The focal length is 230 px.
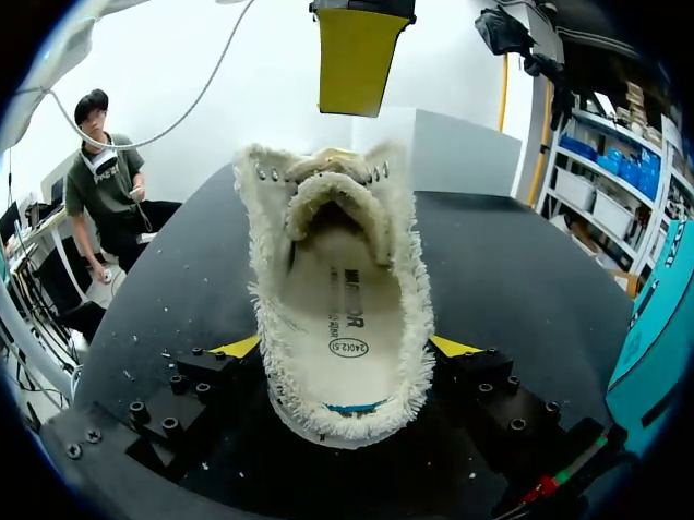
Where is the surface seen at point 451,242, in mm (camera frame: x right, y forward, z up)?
(114, 234, 19)

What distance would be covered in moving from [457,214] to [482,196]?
155mm

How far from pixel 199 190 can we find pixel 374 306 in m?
0.432

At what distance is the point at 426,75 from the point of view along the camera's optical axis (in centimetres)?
111.6

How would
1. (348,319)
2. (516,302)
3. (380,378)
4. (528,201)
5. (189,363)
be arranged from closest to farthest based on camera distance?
(189,363)
(380,378)
(348,319)
(516,302)
(528,201)

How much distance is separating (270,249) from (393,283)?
65 millimetres

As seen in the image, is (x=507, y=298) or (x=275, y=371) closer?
(x=275, y=371)

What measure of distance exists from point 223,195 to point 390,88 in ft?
4.509

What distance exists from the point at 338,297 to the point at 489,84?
1986 millimetres

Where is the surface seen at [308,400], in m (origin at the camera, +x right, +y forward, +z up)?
(-0.014, 0.072, -0.051)

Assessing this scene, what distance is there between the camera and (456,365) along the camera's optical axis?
0.072m

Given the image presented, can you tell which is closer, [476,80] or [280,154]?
[280,154]

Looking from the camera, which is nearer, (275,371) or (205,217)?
(275,371)

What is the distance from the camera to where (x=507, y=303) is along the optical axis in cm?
15.7

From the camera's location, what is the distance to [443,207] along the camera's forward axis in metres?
0.318

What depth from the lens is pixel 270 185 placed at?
4.98 inches

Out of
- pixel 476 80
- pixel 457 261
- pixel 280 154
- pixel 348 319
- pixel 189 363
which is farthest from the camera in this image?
pixel 476 80

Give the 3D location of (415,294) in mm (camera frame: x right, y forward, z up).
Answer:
(29, 95, -15)

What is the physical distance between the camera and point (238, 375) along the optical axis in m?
0.073

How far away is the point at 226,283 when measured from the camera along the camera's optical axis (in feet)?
0.546

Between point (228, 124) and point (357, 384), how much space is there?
5.059ft

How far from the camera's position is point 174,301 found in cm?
14.4

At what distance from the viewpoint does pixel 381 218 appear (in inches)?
4.80
